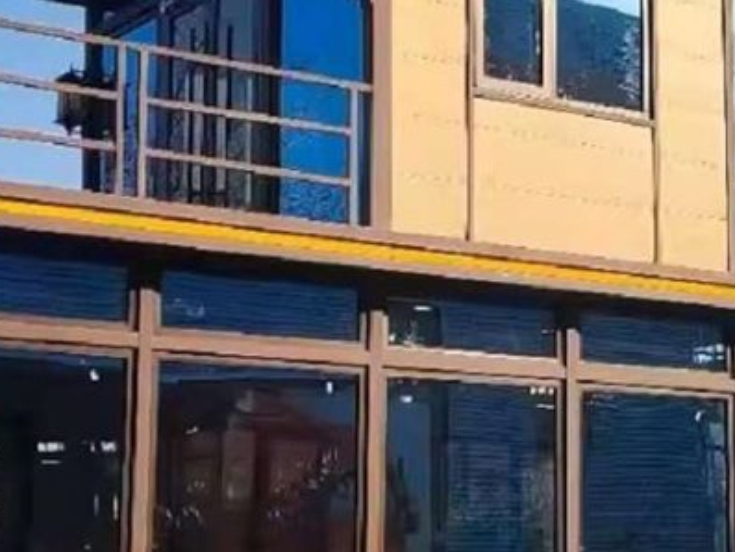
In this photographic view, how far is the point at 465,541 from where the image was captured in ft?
30.7

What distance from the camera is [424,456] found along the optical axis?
9.29 m

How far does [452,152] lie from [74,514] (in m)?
2.63

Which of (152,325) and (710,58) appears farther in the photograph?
(710,58)

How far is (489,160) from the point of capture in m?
9.64

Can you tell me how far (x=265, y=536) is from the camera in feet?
29.1

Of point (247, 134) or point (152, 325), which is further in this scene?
point (247, 134)

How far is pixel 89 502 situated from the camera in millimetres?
8451

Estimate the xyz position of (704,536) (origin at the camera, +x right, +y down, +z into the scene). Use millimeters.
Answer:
(1841, 1427, 10136)

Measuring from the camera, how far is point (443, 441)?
368 inches

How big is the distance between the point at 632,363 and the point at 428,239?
1.56 metres

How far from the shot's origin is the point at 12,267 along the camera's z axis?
330 inches

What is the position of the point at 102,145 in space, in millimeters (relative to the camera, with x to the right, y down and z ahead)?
(-1149, -571, 8356)

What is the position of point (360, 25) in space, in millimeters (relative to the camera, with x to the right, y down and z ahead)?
(-35, -1264, 9486)

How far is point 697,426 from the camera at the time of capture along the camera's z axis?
33.5ft

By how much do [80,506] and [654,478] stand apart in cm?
322

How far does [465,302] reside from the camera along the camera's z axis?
9516 mm

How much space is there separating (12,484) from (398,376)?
198 cm

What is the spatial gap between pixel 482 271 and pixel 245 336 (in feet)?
4.12

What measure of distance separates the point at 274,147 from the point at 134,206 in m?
2.03
